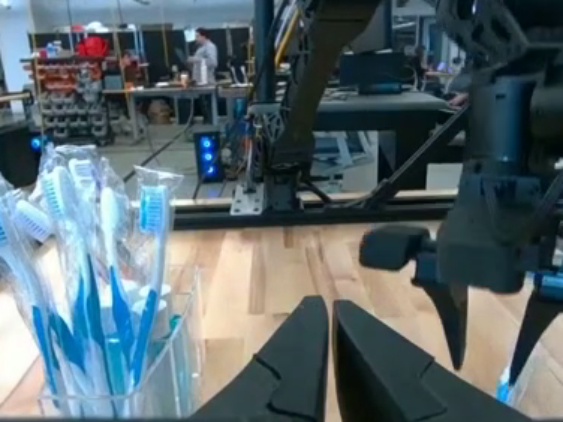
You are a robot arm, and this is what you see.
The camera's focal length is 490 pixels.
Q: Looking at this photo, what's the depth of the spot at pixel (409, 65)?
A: About 1265 millimetres.
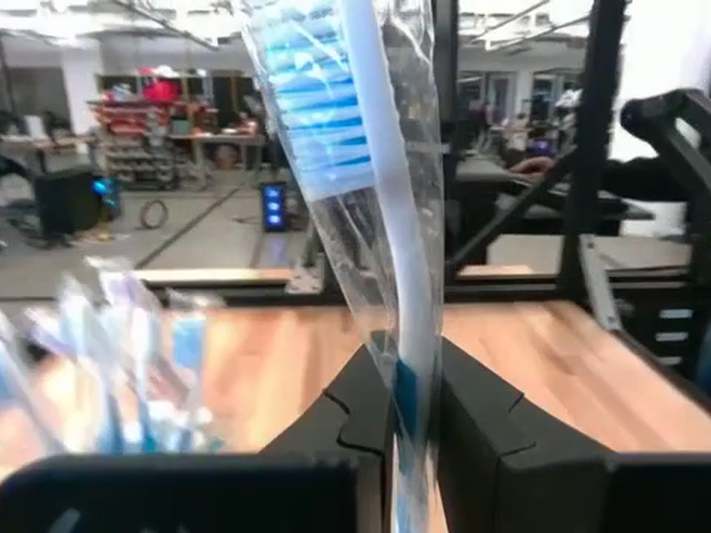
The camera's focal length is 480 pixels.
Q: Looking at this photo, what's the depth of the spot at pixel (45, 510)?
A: About 37 millimetres.
